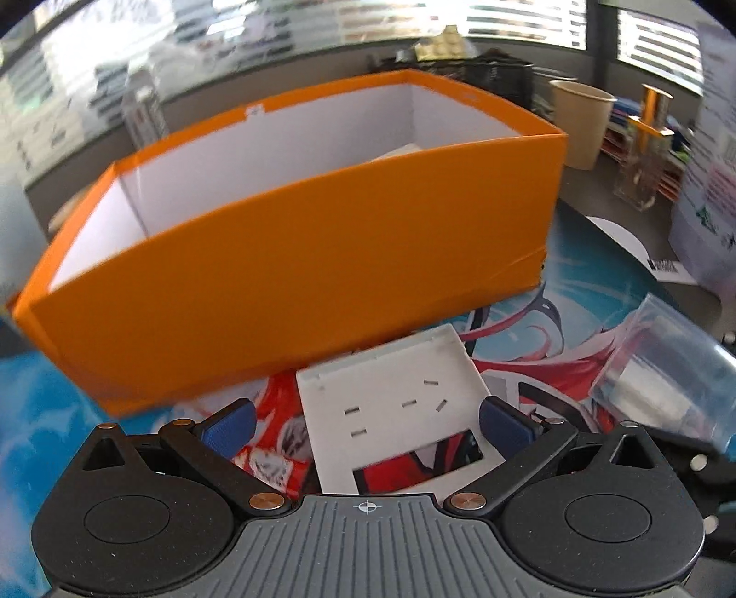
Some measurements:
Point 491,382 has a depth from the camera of 0.165 m.
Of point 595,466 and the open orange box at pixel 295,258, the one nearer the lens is point 595,466.
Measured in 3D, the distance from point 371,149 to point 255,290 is 0.225 m.
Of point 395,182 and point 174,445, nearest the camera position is point 174,445.
